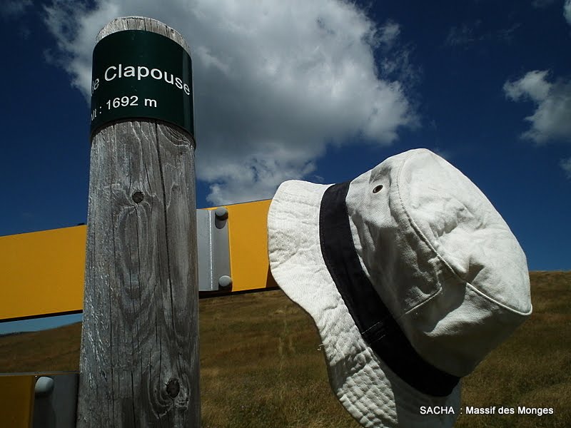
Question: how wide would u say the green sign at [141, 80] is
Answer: Around 10.1cm across.

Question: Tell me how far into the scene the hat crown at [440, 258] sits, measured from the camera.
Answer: I'd estimate 43.2cm.

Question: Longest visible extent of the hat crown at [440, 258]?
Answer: I'd say 19.8cm.

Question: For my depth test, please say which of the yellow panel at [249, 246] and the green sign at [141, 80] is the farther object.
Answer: The yellow panel is further away.

